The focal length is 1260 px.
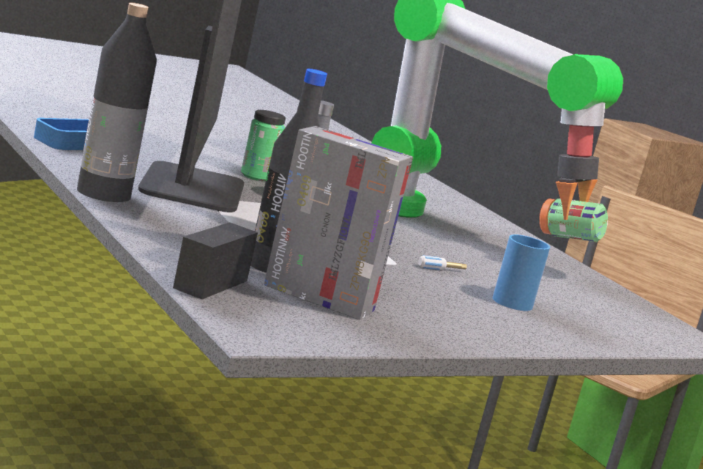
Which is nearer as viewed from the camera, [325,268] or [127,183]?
[325,268]

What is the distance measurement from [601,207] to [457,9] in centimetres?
44.5

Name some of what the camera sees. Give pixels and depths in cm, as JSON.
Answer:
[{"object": "monitor", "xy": [202, 180], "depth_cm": 223.7}, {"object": "mug", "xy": [521, 272], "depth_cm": 195.4}]

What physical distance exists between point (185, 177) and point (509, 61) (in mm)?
632

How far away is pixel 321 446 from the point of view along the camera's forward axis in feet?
11.652

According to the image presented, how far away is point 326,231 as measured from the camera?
1.751 m

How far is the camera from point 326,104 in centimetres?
198.0

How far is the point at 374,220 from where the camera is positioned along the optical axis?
1.721 m

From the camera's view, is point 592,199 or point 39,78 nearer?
point 39,78

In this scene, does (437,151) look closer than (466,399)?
Yes

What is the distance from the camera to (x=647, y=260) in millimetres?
3599

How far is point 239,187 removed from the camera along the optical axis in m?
2.247

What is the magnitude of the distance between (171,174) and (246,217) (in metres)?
0.200

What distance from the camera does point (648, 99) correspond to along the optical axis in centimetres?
506.4

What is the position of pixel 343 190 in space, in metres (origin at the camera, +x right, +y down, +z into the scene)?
(-0.011, -0.061, 1.731)

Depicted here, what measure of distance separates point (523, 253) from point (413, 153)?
0.441 m

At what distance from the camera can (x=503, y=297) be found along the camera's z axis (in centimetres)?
197.3

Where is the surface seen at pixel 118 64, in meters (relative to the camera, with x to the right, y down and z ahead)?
(-0.362, -0.264, 1.957)
